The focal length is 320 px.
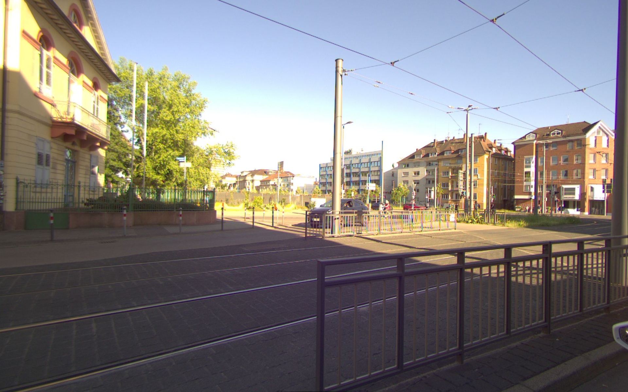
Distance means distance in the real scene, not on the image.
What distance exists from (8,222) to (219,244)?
9170 mm

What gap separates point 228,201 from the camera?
4719cm

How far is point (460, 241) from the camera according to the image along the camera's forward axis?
36.4 ft

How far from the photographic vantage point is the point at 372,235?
1203cm

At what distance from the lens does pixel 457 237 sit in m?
12.4

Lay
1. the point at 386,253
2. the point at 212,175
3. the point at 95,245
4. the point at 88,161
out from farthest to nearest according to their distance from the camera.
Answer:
the point at 212,175 > the point at 88,161 > the point at 95,245 > the point at 386,253

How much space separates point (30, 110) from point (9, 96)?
103 centimetres

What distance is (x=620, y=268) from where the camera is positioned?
14.3 feet

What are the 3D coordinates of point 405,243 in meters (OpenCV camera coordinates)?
(2.81, 1.39, 10.22)

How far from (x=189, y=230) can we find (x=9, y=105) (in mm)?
7682

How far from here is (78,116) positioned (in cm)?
1722

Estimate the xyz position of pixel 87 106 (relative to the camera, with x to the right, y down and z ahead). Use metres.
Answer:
(-12.97, -5.00, 18.24)

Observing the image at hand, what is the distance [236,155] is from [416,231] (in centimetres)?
5012

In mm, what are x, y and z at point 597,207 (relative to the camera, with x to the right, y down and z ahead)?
(66290, 2176, 76062)

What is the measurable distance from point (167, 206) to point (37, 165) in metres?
5.30

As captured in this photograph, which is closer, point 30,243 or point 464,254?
point 464,254

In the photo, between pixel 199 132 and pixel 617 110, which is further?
pixel 199 132

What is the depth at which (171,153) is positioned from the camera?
177 feet

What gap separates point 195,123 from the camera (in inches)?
2248

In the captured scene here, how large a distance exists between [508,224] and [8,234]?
23776mm

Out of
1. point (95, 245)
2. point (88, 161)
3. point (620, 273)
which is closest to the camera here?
point (620, 273)

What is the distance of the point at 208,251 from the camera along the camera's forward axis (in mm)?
7989
